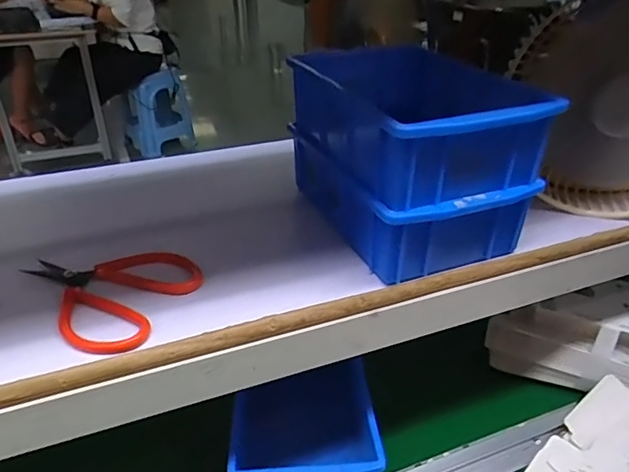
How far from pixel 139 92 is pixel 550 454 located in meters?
2.655

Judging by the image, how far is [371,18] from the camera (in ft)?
3.710

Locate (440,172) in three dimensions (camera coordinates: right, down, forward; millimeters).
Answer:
(82, -41, 337)

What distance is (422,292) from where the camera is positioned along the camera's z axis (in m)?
0.385

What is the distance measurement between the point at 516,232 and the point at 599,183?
0.481 feet

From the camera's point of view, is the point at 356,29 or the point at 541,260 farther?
the point at 356,29

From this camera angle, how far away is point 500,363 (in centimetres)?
60.8

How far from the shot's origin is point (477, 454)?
523mm

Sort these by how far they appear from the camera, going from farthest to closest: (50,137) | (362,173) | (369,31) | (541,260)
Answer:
(50,137) > (369,31) > (541,260) > (362,173)

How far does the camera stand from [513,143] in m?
0.351

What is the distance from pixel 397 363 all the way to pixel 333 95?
40.1 centimetres

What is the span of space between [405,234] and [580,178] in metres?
0.232

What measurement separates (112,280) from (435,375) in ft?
1.413

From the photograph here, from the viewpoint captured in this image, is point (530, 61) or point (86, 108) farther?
point (86, 108)

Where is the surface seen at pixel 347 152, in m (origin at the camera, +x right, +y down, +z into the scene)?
(0.025, -0.062, 0.388)

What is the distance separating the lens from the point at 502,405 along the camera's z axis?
62.7 centimetres

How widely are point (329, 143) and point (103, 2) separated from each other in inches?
96.15

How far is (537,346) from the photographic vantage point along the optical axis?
0.575 metres

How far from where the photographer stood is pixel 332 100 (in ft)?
1.291

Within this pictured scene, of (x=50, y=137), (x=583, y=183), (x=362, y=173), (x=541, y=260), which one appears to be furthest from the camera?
(x=50, y=137)

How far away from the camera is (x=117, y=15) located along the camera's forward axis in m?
2.402

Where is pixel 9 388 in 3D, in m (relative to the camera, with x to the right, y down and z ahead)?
(-0.174, 0.087, 0.296)

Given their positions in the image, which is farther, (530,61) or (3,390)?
(530,61)
